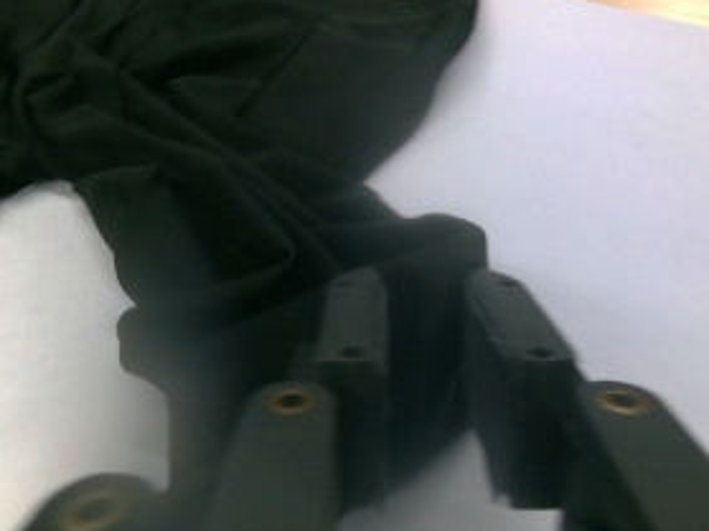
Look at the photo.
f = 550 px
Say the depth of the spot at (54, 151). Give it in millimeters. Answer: 225 mm
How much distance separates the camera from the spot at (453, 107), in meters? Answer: 0.258 m
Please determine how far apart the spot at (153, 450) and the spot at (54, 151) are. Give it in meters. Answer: 0.137 m
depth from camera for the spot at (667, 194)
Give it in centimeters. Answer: 21.8 cm
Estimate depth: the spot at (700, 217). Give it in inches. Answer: 8.3 in
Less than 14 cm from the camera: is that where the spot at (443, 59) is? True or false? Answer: false
